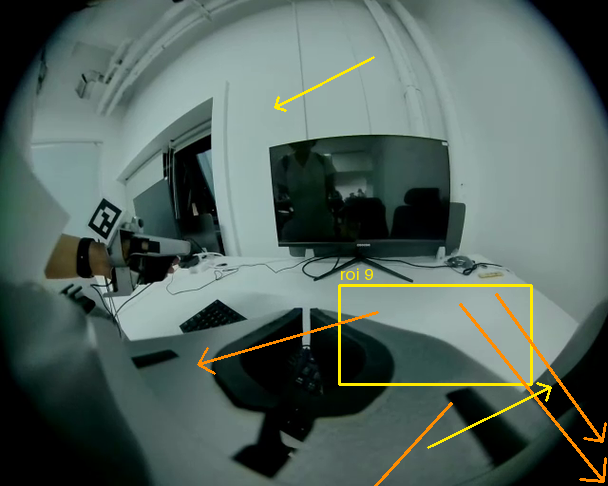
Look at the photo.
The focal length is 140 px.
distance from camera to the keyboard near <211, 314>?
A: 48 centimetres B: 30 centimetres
B
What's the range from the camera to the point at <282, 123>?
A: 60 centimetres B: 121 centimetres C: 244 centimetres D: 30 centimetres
A
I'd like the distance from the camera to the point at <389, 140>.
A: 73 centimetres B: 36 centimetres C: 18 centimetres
B
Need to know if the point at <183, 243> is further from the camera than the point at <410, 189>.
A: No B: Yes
A
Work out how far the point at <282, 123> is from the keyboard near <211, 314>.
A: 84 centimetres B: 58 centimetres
A
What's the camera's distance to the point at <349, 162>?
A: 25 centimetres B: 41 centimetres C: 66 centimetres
B
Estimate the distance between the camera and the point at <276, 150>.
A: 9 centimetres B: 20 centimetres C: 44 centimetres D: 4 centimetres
C
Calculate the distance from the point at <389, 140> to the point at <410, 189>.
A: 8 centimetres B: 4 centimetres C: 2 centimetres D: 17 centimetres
D
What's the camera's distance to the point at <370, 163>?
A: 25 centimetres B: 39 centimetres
B
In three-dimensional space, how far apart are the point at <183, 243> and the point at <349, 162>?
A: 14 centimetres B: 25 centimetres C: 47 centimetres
C
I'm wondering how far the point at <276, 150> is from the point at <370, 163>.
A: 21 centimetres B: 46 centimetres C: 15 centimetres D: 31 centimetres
D
